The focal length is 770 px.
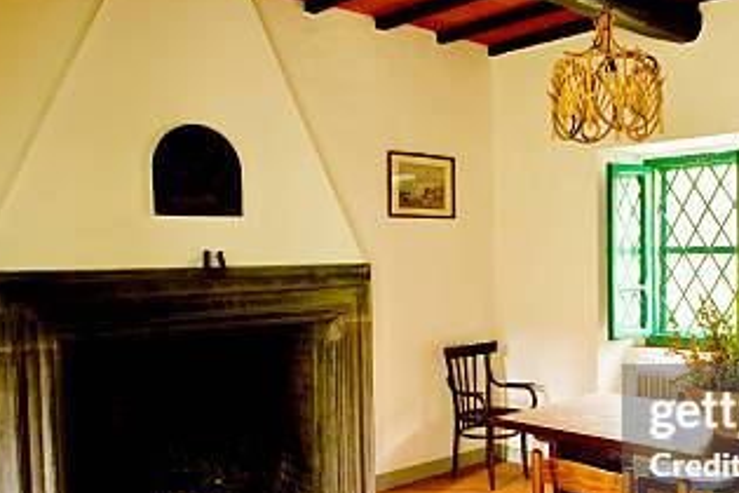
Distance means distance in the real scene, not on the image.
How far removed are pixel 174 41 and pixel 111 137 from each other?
0.55m

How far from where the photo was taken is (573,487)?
235 cm

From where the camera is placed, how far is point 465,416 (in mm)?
4606

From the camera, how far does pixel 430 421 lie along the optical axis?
15.9ft

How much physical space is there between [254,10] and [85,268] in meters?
1.50

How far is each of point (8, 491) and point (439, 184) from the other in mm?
2813

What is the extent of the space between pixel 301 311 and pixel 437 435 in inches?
58.4

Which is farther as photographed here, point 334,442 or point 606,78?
point 334,442

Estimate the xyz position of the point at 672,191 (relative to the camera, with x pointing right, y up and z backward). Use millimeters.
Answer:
(1851, 341, -4506)

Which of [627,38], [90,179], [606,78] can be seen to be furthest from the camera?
[627,38]

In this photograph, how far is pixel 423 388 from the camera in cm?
480

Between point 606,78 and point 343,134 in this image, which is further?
point 343,134

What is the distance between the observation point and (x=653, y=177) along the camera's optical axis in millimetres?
4592

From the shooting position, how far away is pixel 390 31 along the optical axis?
468 cm

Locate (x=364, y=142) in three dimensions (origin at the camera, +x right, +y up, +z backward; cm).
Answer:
(-1, 60, -455)

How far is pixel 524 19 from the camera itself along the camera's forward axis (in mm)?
4443

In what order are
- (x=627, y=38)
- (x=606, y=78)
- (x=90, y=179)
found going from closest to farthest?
1. (x=606, y=78)
2. (x=90, y=179)
3. (x=627, y=38)

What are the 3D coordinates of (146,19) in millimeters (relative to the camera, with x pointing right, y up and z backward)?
(-959, 997, -3658)

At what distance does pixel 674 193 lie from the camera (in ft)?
14.7

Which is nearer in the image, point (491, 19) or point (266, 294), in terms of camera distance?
point (266, 294)

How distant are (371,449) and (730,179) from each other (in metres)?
2.50

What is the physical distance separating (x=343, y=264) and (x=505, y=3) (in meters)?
1.70

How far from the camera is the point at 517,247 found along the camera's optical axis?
5.08 m
